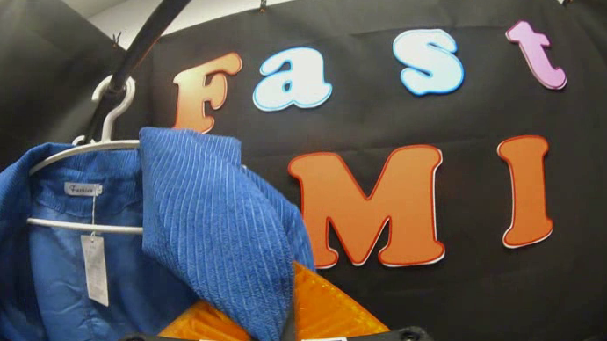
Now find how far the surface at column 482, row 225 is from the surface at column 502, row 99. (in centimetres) 36.4 centimeters
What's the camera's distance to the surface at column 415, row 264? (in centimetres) 56.1 centimeters
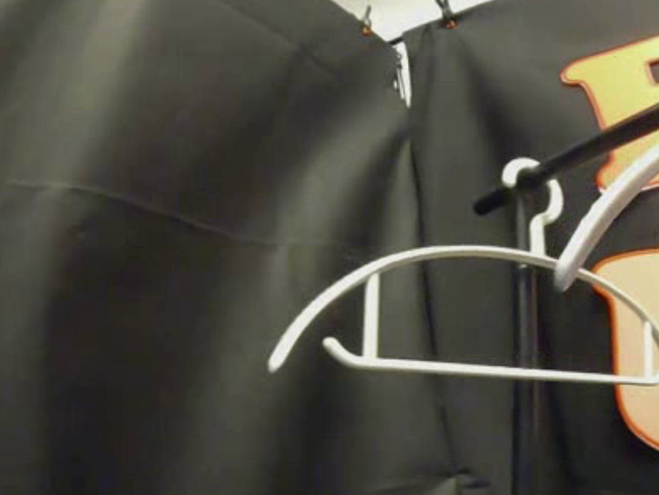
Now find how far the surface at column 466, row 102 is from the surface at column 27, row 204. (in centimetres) 73.9 centimeters
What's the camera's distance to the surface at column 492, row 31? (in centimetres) 93.8 centimeters
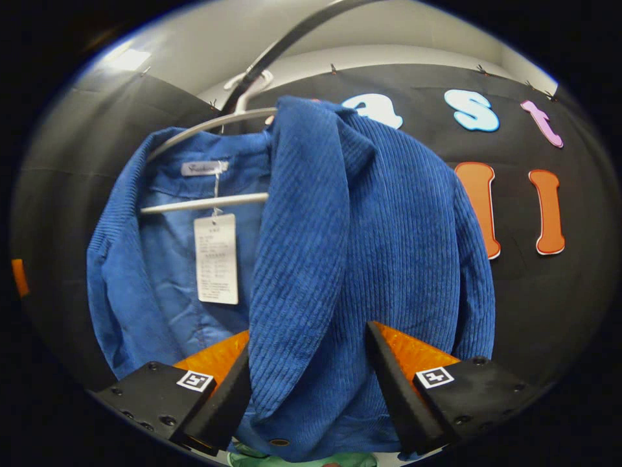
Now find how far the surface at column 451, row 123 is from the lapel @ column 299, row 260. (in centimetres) 72.7 centimeters
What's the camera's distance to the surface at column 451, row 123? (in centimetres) 47.2 centimeters
